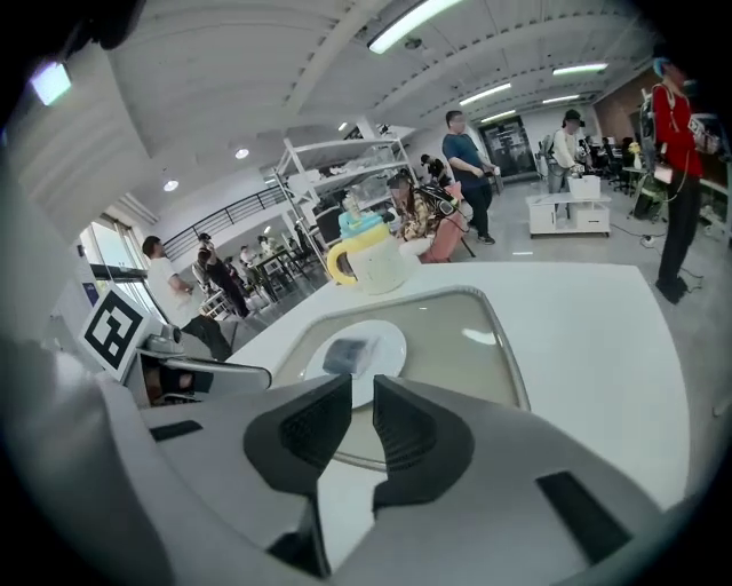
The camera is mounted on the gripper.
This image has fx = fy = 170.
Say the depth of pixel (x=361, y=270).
It's roughly 37.2cm from the lens.

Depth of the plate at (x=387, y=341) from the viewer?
Around 23.6cm.

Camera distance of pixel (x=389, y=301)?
That's 33.7cm.

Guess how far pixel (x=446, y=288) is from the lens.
The depth is 28.3cm.

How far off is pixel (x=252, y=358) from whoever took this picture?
Close to 39.6cm.

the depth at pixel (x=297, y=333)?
40.2cm.

